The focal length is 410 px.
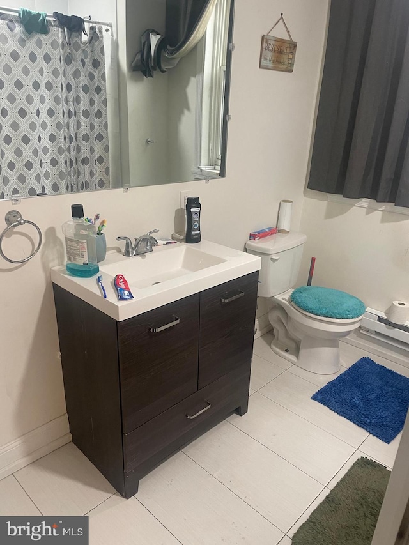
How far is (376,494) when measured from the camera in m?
1.58

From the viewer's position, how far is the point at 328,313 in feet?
6.91

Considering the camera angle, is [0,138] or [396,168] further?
[396,168]

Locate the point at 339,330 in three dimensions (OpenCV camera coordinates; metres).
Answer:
(0.69, 0.30, 2.13)

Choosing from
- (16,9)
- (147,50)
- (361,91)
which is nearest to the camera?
(16,9)

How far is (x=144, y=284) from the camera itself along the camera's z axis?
162 cm

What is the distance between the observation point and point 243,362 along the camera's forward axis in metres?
1.83

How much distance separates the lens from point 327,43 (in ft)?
7.44

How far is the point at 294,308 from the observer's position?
7.42ft

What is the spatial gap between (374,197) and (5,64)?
186 cm

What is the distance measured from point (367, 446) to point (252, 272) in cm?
94

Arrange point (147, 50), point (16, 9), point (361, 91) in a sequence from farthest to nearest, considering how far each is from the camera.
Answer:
point (361, 91)
point (147, 50)
point (16, 9)

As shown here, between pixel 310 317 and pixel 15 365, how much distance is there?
141cm

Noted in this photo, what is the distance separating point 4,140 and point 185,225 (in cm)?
80

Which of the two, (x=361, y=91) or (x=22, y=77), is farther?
(x=361, y=91)

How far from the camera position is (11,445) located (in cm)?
162

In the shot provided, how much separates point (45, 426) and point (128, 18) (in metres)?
1.63

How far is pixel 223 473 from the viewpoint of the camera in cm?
166

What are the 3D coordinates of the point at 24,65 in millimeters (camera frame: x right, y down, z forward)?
(-574, -661, 1324)

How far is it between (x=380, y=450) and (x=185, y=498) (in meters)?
0.88

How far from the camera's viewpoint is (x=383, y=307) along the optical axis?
7.95ft

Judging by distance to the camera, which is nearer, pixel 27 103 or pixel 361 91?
pixel 27 103

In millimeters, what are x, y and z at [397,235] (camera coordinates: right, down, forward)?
(1055, -203, 2271)
